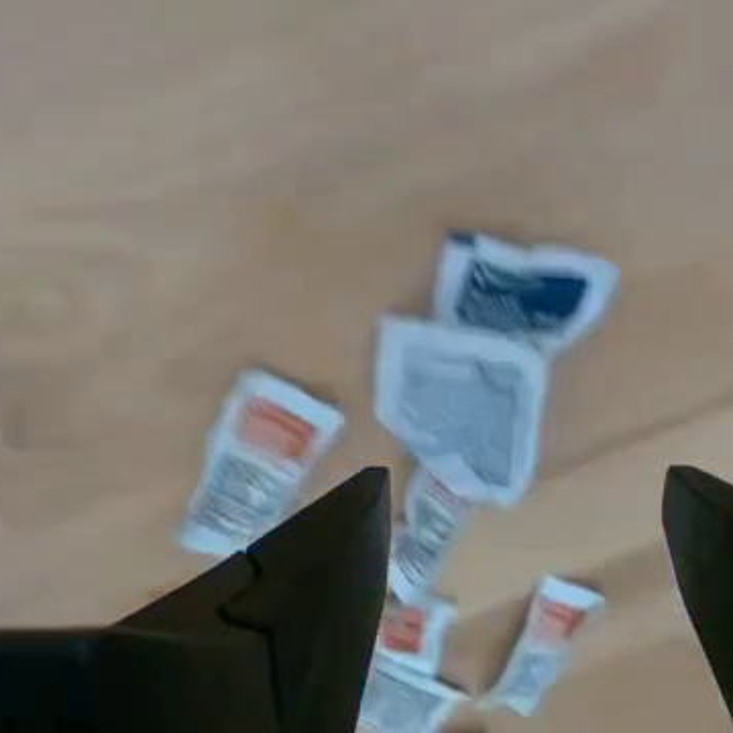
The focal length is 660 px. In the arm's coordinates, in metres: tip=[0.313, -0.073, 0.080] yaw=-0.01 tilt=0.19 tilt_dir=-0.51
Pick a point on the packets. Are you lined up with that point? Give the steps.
Packets: pixel (546, 644)
Where the gripper would land: (456, 328)
Error right in the image ≈ 0.031 m
Error up in the image ≈ -0.122 m
Image right, in the arm's axes = (cos(yaw), sin(yaw)) = (cos(-0.01), sin(-0.01)) = (1.000, -0.010)
Image up, in the arm's axes = (-sin(yaw), cos(yaw)) = (0.010, 1.000)
Move = error right · image right + error up · image up = 0.031 · (1.000, -0.010) + (-0.122) · (0.010, 1.000) = (0.030, -0.122) m
New position = tip + move = (0.313, -0.073) + (0.030, -0.122) = (0.343, -0.195) m
Distance to move = √(0.030² + (-0.122)²) = 0.126 m
Lined up (within 0.02 m)? 0.126 ≥ 0.02, so no
